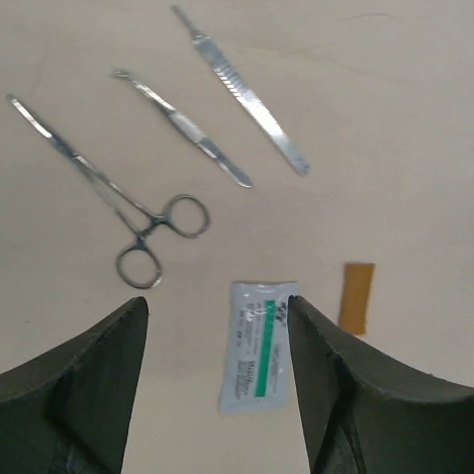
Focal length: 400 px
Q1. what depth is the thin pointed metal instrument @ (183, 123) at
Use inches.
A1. 9.0

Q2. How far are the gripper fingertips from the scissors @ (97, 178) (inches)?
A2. 4.6

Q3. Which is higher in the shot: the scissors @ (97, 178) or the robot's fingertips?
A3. the scissors @ (97, 178)

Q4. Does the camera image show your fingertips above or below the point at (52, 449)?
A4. above

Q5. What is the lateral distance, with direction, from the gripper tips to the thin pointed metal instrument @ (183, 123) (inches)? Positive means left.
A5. 0.9

